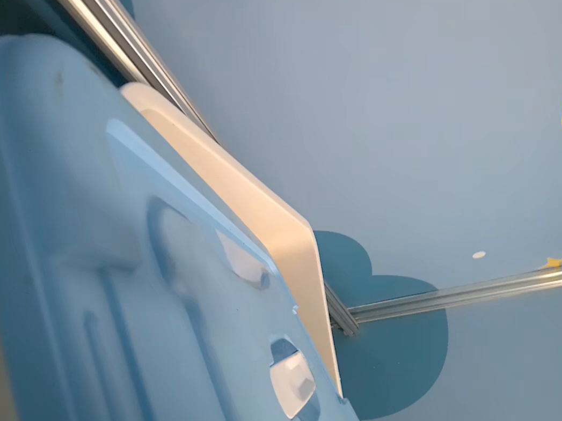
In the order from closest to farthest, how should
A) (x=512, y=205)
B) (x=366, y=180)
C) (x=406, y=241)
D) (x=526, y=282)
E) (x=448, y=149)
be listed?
(x=448, y=149)
(x=366, y=180)
(x=512, y=205)
(x=406, y=241)
(x=526, y=282)

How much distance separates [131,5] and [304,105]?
212 millimetres

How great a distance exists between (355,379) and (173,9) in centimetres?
84.8

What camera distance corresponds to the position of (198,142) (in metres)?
0.24

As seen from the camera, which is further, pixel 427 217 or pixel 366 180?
pixel 427 217

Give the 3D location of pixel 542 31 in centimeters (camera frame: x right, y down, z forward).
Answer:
(26.7, -16.6, 42.4)

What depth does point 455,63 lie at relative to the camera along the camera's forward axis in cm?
44.4

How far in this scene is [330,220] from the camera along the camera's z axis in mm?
669

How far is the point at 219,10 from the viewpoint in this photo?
38.6cm

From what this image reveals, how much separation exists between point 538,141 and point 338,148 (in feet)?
0.91

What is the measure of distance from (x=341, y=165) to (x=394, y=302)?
526 mm

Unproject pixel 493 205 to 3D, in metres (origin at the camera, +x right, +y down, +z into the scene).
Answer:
(0.366, -0.001, 0.657)

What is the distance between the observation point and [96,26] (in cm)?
33.0

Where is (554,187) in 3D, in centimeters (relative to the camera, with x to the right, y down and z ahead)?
(44.1, -2.8, 62.7)

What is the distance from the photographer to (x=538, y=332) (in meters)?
0.85

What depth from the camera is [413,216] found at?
0.67m

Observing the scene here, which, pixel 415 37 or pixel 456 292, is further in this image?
pixel 456 292

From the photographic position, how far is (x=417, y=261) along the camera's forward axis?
0.80 m

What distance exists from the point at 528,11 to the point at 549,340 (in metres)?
0.73

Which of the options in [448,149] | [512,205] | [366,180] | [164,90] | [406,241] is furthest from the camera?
[406,241]

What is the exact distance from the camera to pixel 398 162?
22.23 inches

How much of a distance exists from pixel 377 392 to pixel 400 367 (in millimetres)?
83

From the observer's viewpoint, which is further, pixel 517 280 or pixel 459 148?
pixel 517 280
